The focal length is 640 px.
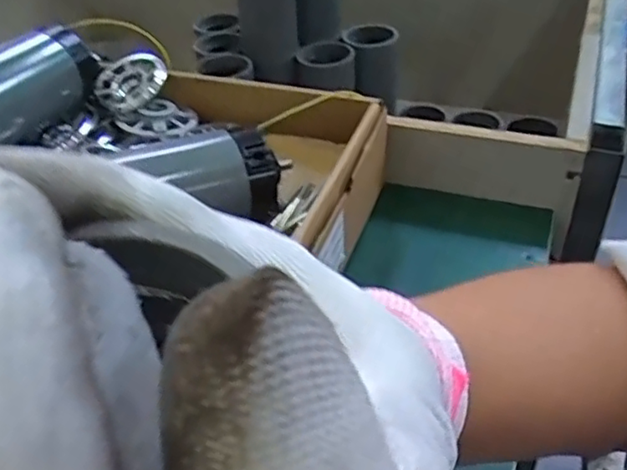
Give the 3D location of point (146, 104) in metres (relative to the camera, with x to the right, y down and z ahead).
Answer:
(-0.167, -0.131, 0.642)

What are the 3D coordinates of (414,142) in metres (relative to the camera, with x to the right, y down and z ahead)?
(0.095, -0.087, 0.610)

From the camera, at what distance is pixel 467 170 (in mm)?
610

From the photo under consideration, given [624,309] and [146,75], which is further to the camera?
[146,75]

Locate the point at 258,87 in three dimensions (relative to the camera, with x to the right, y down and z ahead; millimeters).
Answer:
(-53, -143, 623)

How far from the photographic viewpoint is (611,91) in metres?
0.689

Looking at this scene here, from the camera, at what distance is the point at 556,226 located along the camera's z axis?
24.40 inches

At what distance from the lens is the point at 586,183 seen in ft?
1.903

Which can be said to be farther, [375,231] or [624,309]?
[375,231]

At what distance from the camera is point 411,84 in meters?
1.658

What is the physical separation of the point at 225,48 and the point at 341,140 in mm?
389

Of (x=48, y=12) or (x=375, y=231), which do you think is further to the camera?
(x=48, y=12)

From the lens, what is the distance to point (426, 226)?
60.1 cm

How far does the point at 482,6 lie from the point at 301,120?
2.855ft

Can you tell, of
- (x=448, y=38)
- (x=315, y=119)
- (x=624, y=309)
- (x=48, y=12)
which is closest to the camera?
(x=624, y=309)

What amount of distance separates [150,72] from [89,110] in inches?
2.80

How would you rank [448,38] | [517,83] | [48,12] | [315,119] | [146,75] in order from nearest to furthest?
[315,119] → [146,75] → [48,12] → [448,38] → [517,83]

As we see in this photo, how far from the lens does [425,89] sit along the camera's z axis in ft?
5.514

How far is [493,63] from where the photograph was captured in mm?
1530

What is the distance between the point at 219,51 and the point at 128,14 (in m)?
0.521

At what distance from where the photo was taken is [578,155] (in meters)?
0.562

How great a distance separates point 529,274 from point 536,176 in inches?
13.37

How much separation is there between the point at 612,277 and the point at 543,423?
0.067 metres
